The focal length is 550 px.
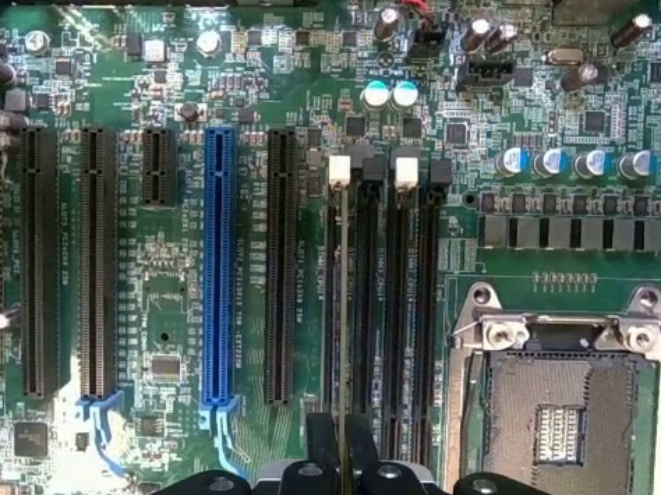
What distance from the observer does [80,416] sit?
0.172m

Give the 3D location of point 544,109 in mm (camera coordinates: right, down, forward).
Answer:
(71, -46, 188)

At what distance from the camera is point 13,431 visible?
0.183 m

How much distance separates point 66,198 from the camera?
18.2 cm

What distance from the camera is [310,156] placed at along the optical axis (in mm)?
185

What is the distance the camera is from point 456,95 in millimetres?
187

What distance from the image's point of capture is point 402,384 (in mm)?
186

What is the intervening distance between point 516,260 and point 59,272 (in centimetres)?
15.6

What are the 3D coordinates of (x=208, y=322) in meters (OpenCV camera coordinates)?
(-0.040, 0.025, 0.176)

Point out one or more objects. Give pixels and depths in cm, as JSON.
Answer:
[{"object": "empty processor socket", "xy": [562, 410], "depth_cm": 18.9}, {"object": "white latch", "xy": [338, 170], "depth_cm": 16.7}, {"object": "ram", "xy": [338, 313], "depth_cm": 18.4}]

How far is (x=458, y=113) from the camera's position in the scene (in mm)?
187

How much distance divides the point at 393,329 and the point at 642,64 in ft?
0.395

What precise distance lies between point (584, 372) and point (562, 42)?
0.363 ft

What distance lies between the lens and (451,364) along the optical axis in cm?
18.7

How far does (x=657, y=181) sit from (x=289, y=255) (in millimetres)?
125
